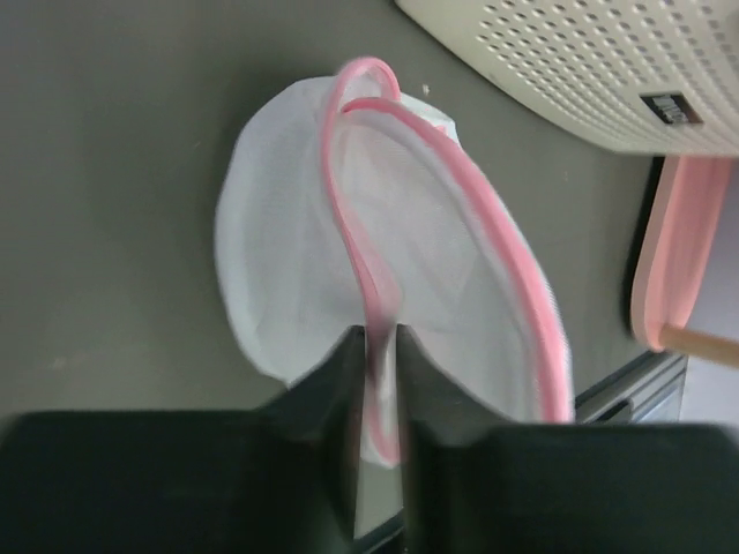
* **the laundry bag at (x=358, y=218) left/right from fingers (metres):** 0.007 left
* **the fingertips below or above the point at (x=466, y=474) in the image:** above
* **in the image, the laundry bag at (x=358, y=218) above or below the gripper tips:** above
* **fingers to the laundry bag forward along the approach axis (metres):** 0.035
